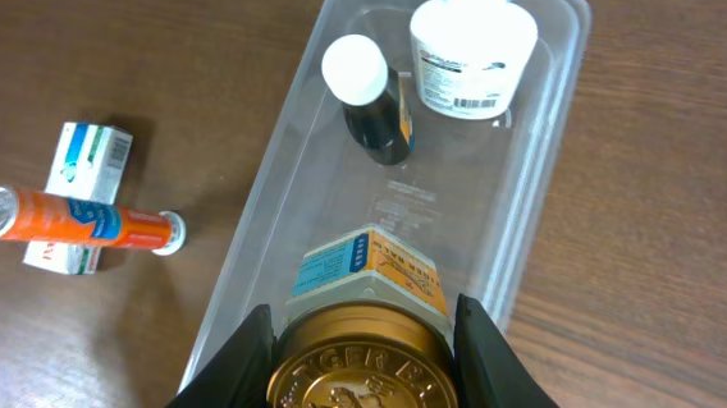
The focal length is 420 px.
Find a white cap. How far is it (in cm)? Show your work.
Pixel: (352, 67)
Endpoints: (339, 38), (370, 101)
Size in the image = √((370 − 339)² + (101 − 38)²) = 70 px
Physical size ≈ 3.5 cm
Distance = focal length × physical size / size in the image = 420 × 3.5 / 70 = 21.0 cm
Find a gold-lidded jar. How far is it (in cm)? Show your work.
Pixel: (364, 356)
Endpoints: (277, 354), (451, 354)
Size in the image = 451 − 277 = 174 px
Physical size ≈ 3.3 cm
Distance = focal length × physical size / size in the image = 420 × 3.3 / 174 = 8.0 cm
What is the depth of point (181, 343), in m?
0.32
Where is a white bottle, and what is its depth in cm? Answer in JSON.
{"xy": [472, 28], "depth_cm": 19.9}
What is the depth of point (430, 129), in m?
0.30
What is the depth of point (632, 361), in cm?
24.4
